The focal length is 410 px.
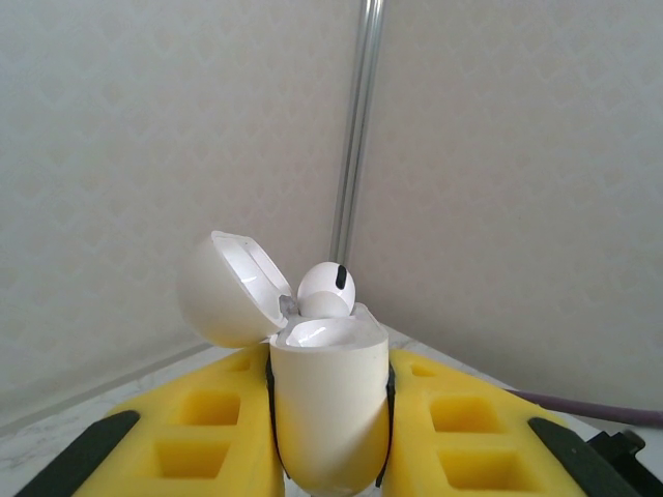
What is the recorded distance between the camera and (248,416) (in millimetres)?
64

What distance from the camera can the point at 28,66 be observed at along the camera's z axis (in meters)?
0.420

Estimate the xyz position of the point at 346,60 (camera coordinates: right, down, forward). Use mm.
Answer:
(36, -372, 802)

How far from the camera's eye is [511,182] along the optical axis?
717 millimetres

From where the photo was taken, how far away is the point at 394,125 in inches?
33.27

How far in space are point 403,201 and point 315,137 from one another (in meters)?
0.229

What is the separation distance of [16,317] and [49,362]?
0.087 metres

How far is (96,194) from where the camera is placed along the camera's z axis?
1.688 ft

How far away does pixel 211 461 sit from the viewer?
5.9 cm

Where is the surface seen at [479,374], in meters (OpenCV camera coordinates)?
(0.277, 0.232, 0.743)

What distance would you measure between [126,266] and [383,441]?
59.2 centimetres

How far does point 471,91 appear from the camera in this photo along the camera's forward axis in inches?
28.79

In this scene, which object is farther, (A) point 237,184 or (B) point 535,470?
(A) point 237,184

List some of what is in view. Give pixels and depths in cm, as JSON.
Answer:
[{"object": "white charging case", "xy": [329, 399], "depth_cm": 6.6}]

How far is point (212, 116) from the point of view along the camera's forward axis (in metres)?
0.608

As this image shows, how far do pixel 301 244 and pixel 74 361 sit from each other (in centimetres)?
47.1

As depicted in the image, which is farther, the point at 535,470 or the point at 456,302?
the point at 456,302

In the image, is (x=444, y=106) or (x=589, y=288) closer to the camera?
(x=589, y=288)
